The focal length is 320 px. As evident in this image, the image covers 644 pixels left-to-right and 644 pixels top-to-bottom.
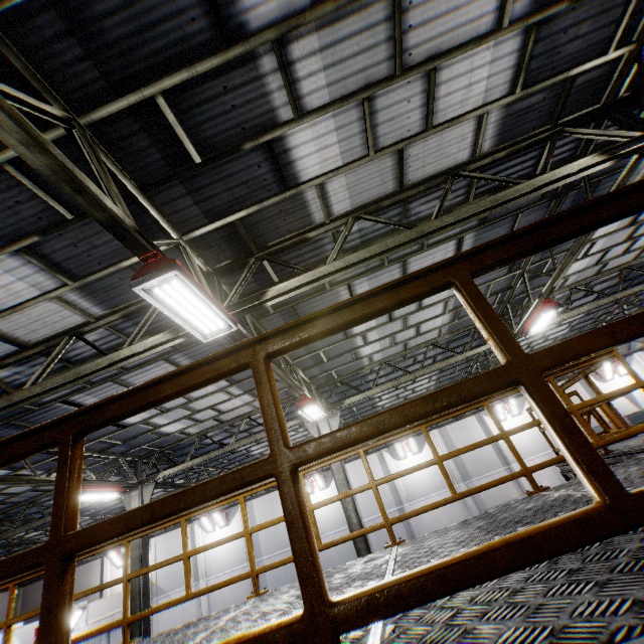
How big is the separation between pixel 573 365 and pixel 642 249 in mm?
10597

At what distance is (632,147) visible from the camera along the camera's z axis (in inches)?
199

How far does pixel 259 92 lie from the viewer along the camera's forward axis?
12.8ft

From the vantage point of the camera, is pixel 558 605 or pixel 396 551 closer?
pixel 558 605

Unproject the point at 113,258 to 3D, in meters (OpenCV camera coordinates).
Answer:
(-3.35, -1.02, 5.16)

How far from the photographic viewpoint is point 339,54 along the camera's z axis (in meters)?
3.85

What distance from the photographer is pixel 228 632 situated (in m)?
2.85

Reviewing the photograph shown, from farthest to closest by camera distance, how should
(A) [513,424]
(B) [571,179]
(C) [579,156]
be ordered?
1. (A) [513,424]
2. (C) [579,156]
3. (B) [571,179]

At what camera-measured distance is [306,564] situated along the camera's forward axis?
1087 millimetres

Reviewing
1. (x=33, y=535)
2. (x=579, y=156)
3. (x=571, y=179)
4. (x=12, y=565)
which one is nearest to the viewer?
(x=12, y=565)

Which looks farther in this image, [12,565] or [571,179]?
[571,179]

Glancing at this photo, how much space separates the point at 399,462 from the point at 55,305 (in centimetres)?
2404

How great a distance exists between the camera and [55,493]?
4.65 feet

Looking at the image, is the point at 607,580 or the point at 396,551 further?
the point at 396,551

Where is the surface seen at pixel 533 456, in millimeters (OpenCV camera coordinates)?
(14821, 9400, 22531)

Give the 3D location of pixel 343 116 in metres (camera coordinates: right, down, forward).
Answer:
(0.30, -2.84, 4.45)

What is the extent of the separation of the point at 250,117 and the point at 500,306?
1086 centimetres

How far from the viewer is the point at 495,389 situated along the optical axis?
47.6 inches

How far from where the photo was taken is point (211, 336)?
16.8 ft

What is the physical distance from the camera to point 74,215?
14.4 ft

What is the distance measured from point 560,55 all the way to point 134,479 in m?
16.4

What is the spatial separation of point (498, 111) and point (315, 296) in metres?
4.74

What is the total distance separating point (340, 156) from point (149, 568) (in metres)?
6.86
